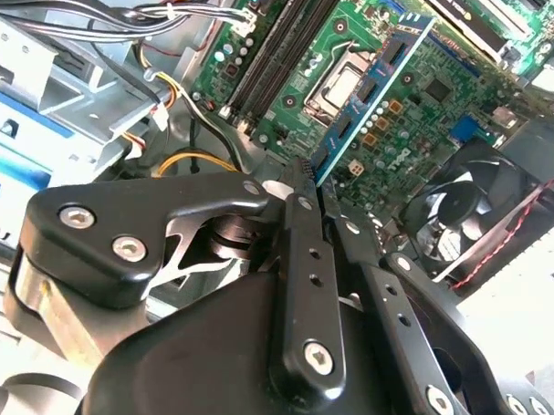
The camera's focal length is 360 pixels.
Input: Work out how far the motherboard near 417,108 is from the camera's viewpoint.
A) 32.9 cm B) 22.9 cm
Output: A)
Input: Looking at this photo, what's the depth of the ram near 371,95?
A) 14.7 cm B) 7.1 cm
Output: A)
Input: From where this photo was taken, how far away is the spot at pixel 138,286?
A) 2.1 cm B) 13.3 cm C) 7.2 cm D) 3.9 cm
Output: C)
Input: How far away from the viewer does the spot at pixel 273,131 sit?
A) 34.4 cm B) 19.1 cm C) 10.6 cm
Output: A)
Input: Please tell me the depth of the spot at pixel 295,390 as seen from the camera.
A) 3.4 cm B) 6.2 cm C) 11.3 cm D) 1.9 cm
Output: B)
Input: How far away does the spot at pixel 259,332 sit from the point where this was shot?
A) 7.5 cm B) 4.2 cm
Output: A)
